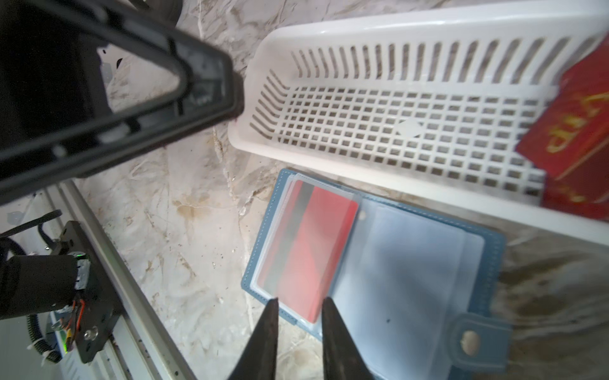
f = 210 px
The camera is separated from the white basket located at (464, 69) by 15.1 cm.
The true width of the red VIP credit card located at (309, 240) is 5.3 cm.
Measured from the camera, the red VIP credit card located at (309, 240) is 16.0 cm away.
